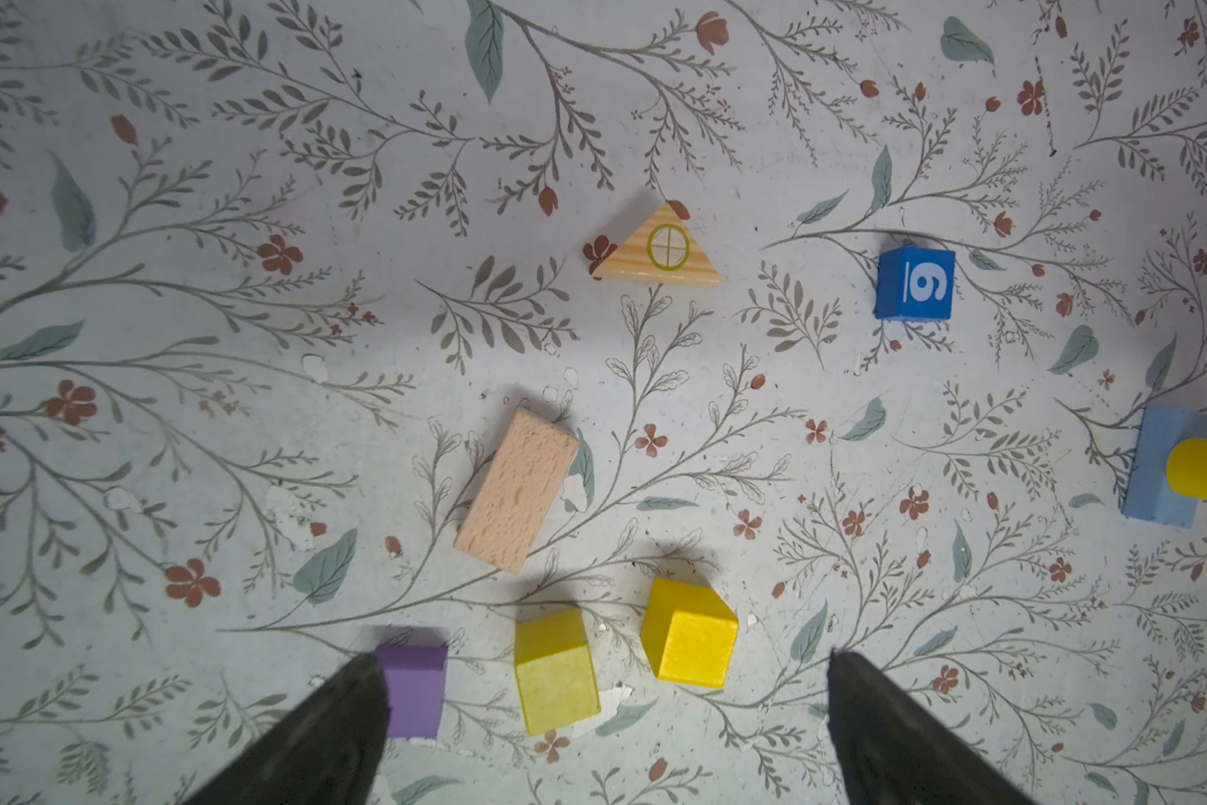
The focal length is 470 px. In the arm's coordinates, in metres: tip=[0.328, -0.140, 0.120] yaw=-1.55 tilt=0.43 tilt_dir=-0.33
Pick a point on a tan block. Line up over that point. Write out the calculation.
Tan block: at (524, 479)
Where the gripper would land: (567, 515)
Offset right in the image ≈ -0.019 m
Offset up in the image ≈ 0.019 m
Image right, in the arm's axes = (cos(yaw), sin(yaw)) = (cos(-1.55), sin(-1.55)) = (0.021, -1.000)
Image up, in the arm's axes = (-sin(yaw), cos(yaw)) = (1.000, 0.021)
Move = offset right × image right + offset up × image up = -0.019 × (0.021, -1.000) + 0.019 × (1.000, 0.021) = (0.019, 0.019) m
New position = tip + move = (0.328, -0.140) + (0.019, 0.019) = (0.347, -0.121) m
Length of the move = √(0.019² + 0.019²) = 0.027 m
Lined up already (within 0.02 m)? 0.027 ≥ 0.02, so no
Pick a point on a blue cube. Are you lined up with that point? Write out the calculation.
Blue cube: at (913, 297)
Where the gripper would land: (567, 515)
Offset right in the image ≈ 0.161 m
Offset up in the image ≈ 0.093 m
Image right, in the arm's axes = (cos(yaw), sin(yaw)) = (cos(-1.55), sin(-1.55)) = (0.021, -1.000)
Image up, in the arm's axes = (-sin(yaw), cos(yaw)) = (1.000, 0.021)
Move = offset right × image right + offset up × image up = 0.161 × (0.021, -1.000) + 0.093 × (1.000, 0.021) = (0.096, -0.159) m
New position = tip + move = (0.328, -0.140) + (0.096, -0.159) = (0.424, -0.299) m
Length of the move = √(0.096² + (-0.159)²) = 0.186 m
Lined up (within 0.02 m)? 0.186 ≥ 0.02, so no
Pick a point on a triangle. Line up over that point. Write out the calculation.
Triangle: at (663, 256)
Where the gripper would land: (567, 515)
Offset right in the image ≈ 0.040 m
Offset up in the image ≈ 0.106 m
Image right, in the arm's axes = (cos(yaw), sin(yaw)) = (cos(-1.55), sin(-1.55)) = (0.021, -1.000)
Image up, in the arm's axes = (-sin(yaw), cos(yaw)) = (1.000, 0.021)
Move = offset right × image right + offset up × image up = 0.040 × (0.021, -1.000) + 0.106 × (1.000, 0.021) = (0.107, -0.038) m
New position = tip + move = (0.328, -0.140) + (0.107, -0.038) = (0.435, -0.178) m
Length of the move = √(0.107² + (-0.038)²) = 0.114 m
Lined up already (within 0.02 m)? 0.114 ≥ 0.02, so no
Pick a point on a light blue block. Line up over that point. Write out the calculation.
Light blue block: at (1155, 502)
Where the gripper would land: (567, 515)
Offset right in the image ≈ 0.320 m
Offset up in the image ≈ -0.007 m, ignoring height (the point only appears above the landing spot because of the viewpoint)
Image right, in the arm's axes = (cos(yaw), sin(yaw)) = (cos(-1.55), sin(-1.55)) = (0.021, -1.000)
Image up, in the arm's axes = (-sin(yaw), cos(yaw)) = (1.000, 0.021)
Move = offset right × image right + offset up × image up = 0.320 × (0.021, -1.000) + (-0.007) × (1.000, 0.021) = (0.000, -0.320) m
New position = tip + move = (0.328, -0.140) + (0.000, -0.320) = (0.328, -0.460) m
Length of the move = √(0.000² + (-0.320)²) = 0.320 m
Lined up already (within 0.02 m)? 0.320 ≥ 0.02, so no
